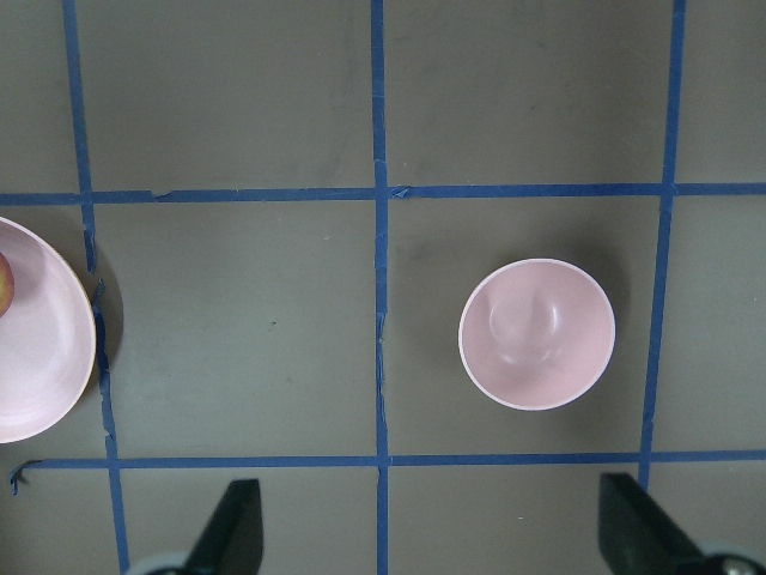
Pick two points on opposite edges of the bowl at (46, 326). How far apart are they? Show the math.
True size: about 15.5 cm
Edges: (47, 244), (47, 428)
Apparent size = 428 - 244 = 184 px
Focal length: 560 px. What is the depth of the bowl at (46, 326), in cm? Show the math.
Distance from the camera = focal length * true size / apparent size = 560 * 15.5 / 184 = 47.2 cm
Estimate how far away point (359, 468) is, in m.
0.500
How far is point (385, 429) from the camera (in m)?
0.493
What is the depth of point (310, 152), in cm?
45.0
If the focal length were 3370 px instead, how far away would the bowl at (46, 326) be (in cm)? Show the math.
Distance from the camera = focal length * true size / apparent size = 3370 * 15.5 / 184 = 283.9 cm
